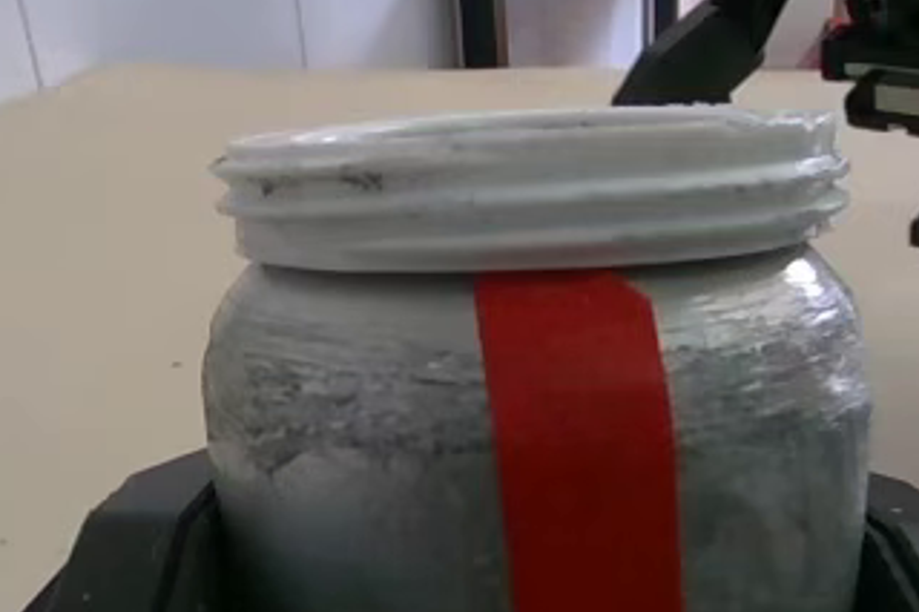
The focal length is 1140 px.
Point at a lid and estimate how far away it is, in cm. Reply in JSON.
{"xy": [610, 185], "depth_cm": 6.8}
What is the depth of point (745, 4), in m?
0.292
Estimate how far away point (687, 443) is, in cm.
6.6
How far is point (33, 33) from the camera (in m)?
0.830
